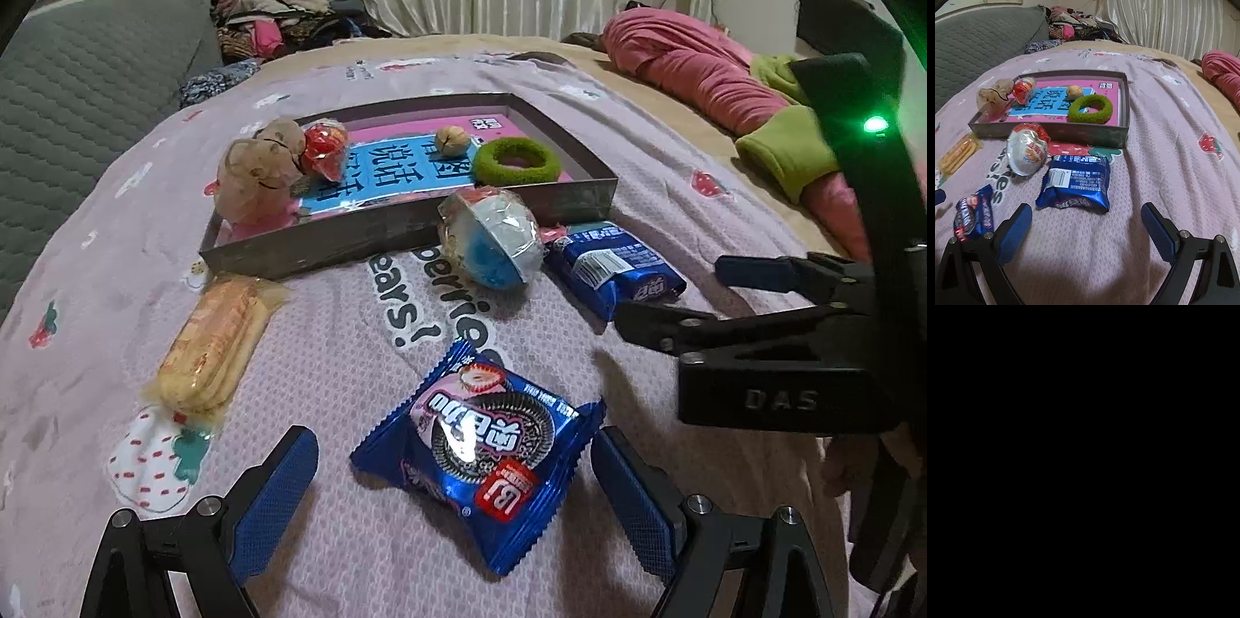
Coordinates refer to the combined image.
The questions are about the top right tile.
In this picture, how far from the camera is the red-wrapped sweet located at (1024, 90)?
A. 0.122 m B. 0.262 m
B
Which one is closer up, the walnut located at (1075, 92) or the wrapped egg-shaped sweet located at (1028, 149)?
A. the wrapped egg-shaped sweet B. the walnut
A
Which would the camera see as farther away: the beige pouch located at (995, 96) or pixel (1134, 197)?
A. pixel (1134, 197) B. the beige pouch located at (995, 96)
B
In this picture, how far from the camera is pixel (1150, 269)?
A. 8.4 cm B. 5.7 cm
A
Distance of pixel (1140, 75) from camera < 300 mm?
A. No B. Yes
A
